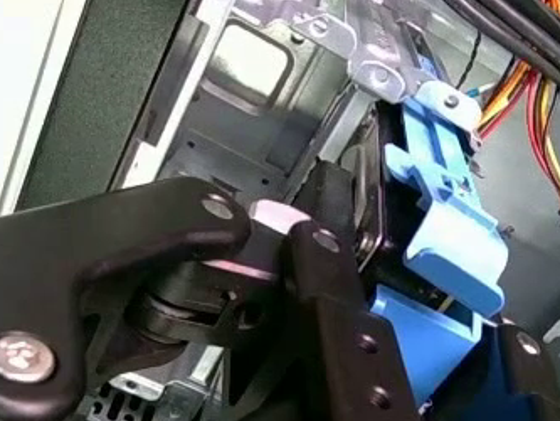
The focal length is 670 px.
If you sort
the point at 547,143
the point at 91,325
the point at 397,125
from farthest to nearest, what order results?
the point at 547,143, the point at 397,125, the point at 91,325

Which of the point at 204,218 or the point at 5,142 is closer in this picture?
the point at 204,218

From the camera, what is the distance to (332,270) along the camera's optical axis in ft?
0.355

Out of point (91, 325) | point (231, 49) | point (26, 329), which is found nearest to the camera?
point (26, 329)

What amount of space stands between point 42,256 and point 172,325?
27 mm

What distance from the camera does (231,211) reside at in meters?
0.114

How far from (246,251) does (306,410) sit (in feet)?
0.121

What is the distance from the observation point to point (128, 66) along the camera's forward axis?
5.90 inches

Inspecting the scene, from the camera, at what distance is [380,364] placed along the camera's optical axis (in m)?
0.087

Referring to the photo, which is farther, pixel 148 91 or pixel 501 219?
pixel 501 219

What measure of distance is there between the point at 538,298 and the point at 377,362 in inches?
12.32

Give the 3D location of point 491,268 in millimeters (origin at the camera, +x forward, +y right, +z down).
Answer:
(126, 41, 11)

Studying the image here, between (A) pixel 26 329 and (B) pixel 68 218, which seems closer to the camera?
(A) pixel 26 329

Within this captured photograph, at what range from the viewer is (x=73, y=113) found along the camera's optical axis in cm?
15.5

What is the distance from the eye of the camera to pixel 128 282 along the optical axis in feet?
0.311

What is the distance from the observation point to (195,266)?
0.104 metres

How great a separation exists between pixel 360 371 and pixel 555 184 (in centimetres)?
18.1

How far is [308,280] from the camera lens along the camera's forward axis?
0.103 meters

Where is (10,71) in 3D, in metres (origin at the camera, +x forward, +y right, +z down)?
(0.343, -0.131, -0.067)

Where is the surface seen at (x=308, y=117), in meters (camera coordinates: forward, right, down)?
(0.332, 0.014, -0.045)

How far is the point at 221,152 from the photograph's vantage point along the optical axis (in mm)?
340

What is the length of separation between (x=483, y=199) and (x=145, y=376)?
21.0 cm

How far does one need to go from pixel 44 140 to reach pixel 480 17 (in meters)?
0.143
